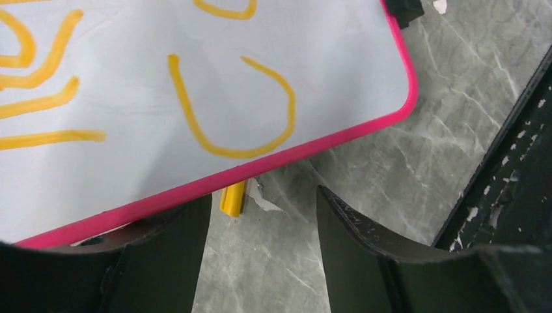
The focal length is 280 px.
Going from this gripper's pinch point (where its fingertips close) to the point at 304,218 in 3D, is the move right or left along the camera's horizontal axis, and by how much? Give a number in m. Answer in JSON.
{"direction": "right", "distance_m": 0.027}

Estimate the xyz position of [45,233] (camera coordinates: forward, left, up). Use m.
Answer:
(0.094, 0.078, -0.025)

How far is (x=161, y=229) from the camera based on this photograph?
8.6cm

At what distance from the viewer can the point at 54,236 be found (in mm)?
94

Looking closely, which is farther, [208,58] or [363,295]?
[208,58]

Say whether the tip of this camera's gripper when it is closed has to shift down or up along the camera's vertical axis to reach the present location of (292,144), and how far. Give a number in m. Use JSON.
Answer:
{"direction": "up", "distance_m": 0.024}

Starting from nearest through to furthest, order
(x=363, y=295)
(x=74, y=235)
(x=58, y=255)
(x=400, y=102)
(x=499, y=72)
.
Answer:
(x=58, y=255) → (x=363, y=295) → (x=74, y=235) → (x=400, y=102) → (x=499, y=72)

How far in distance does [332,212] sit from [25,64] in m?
0.12

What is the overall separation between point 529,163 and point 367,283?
185 millimetres

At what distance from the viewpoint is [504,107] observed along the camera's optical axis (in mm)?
183

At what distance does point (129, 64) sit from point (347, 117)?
0.319 ft

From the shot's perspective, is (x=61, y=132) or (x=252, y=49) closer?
(x=61, y=132)

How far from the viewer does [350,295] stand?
8.1cm

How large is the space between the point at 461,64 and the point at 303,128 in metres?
0.13

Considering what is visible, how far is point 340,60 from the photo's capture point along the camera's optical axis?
0.451ft

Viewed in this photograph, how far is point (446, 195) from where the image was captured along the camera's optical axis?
189 mm

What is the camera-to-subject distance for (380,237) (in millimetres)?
83

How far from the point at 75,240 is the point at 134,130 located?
0.143 feet

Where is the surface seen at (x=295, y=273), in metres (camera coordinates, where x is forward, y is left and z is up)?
(0.203, -0.015, -0.083)

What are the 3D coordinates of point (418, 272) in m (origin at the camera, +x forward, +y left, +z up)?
(0.046, -0.023, -0.019)

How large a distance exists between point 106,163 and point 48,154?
0.02 metres

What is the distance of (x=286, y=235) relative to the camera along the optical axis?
0.20 m

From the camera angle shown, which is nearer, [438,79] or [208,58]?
[208,58]

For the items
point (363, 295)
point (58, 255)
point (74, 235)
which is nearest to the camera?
point (58, 255)

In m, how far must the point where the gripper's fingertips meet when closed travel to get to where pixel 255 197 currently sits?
0.06

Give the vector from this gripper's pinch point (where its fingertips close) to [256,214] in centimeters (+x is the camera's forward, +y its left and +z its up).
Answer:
(5.5, 0.8, -2.3)

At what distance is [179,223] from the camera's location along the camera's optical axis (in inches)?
3.96
